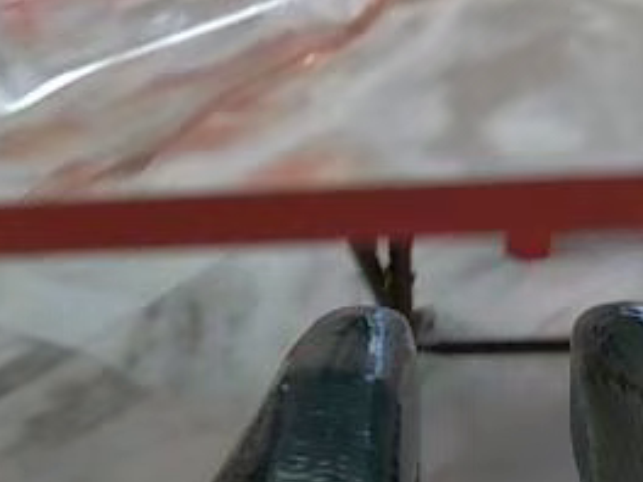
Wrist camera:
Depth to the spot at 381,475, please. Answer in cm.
It's 6.6 cm away.
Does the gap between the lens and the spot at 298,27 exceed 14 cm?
yes
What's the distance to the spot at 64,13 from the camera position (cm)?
37.7 cm or so.
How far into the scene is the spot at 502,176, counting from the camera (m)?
0.241 m, roughly.
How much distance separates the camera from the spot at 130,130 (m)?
The camera is 0.295 m from the spot at 130,130.
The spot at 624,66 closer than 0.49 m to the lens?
yes
